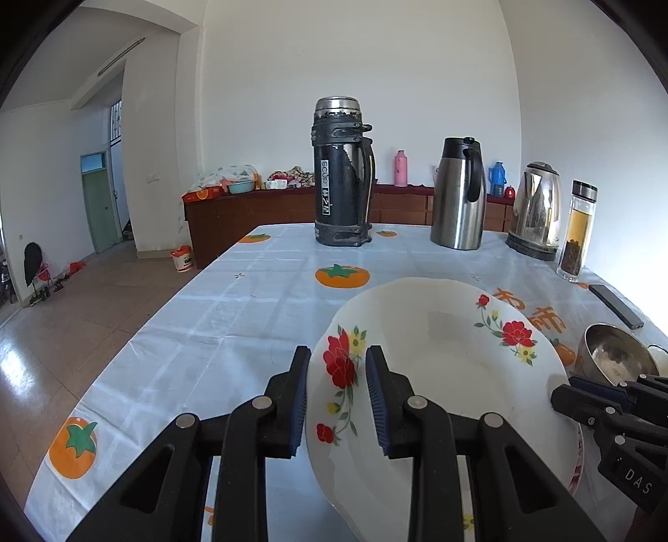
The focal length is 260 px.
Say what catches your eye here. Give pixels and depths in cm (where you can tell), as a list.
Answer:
- dark phone (616, 305)
- black thermos (340, 175): 49.3 cm
- steel carafe (459, 196): 49.3 cm
- steel bowl (614, 355)
- glass tea bottle (578, 229)
- electric kettle (537, 209): 47.9 cm

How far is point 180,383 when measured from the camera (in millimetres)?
210

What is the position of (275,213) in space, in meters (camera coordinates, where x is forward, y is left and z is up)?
(2.240, 0.565, 0.675)

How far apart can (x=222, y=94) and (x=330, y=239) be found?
2.883 metres

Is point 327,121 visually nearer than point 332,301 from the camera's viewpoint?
No

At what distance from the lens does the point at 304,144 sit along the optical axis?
2309 mm

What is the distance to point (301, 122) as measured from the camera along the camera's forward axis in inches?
86.79

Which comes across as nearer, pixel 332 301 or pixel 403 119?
pixel 332 301

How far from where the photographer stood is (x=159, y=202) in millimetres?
2695

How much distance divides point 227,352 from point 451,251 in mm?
486

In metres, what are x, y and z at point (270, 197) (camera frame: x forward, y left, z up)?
(2.170, 0.599, 0.813)

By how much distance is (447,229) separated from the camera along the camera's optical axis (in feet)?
1.762

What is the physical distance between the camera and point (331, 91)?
79.45 inches

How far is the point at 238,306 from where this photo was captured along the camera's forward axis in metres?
0.343

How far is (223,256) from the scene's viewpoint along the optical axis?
53.5 cm

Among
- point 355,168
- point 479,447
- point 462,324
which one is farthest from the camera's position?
point 355,168

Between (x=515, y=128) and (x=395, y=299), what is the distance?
120.73 inches

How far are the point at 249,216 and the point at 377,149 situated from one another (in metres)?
1.404
